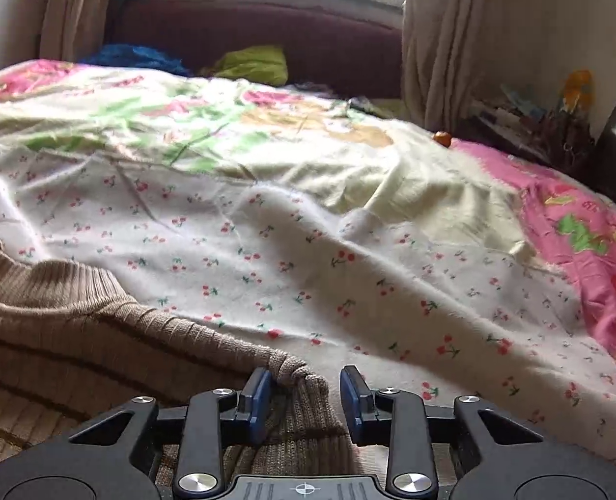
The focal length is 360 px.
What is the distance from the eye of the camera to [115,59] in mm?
1495

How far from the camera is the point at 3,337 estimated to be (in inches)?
5.78

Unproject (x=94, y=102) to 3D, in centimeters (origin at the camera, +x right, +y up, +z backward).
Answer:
(-42.8, 31.2, -61.2)

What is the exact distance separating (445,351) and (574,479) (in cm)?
19.1

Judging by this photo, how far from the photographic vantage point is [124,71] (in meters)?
0.878

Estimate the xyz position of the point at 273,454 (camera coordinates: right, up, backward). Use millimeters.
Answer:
(-13, -76, -122)

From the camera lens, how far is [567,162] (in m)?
0.956

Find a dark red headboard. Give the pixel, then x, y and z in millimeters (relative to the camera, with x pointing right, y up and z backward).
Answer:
(257, 32), at (-259, 1145, -1662)

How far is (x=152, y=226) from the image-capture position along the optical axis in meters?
0.308

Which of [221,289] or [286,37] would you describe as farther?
[286,37]

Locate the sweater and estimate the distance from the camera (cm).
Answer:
(36, 341), 15.3 cm

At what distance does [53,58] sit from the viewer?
1.587m

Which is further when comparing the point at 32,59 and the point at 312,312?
the point at 32,59

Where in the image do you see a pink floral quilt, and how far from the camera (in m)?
[601, 252], 0.416 m

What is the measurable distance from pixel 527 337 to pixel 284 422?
0.255 meters

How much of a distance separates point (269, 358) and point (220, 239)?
0.184 metres

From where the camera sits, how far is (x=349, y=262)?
0.275 meters

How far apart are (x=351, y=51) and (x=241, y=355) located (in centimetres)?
186.8

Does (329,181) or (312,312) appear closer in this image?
(312,312)

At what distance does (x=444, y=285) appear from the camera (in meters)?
0.302
